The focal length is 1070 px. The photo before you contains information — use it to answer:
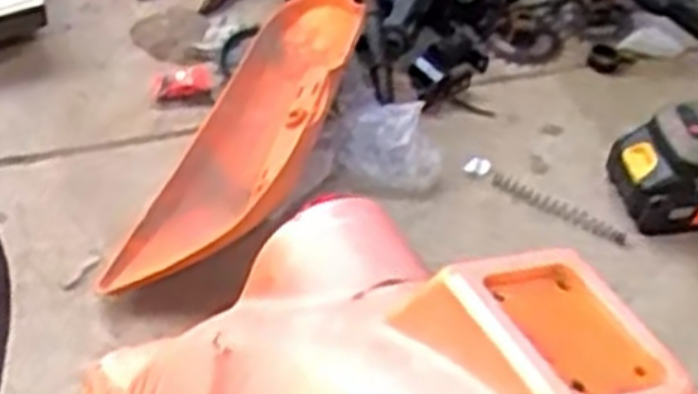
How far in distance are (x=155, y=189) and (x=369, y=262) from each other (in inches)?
20.19

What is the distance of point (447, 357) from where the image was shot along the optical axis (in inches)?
12.00

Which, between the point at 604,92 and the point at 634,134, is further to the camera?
the point at 604,92

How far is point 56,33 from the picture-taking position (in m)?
0.980

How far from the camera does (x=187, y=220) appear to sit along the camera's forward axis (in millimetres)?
814

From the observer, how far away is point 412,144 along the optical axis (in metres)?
0.869

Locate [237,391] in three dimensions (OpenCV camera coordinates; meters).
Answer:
(-0.036, 0.062, 0.344)

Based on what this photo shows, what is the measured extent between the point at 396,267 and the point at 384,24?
2.075 feet

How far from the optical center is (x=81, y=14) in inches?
39.56

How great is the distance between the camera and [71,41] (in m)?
0.979

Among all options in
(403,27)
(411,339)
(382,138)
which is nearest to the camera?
(411,339)

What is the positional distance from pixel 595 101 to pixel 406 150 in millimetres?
208

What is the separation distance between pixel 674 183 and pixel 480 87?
0.204 metres

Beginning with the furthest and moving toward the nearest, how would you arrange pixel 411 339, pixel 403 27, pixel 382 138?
pixel 403 27
pixel 382 138
pixel 411 339

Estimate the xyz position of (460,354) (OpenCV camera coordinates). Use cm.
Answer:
(3.1, 4.4, 30.1)

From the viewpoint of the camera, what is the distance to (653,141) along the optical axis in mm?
857

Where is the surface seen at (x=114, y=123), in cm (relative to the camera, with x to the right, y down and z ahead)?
(-20.6, -6.4, 92.9)

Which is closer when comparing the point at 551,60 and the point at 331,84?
the point at 331,84

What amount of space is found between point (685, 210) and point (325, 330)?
0.578 meters

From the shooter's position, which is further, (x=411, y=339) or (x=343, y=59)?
(x=343, y=59)

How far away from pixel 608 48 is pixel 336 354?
774mm

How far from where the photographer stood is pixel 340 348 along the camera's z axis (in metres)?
0.331

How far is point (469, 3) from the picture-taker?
3.384 ft
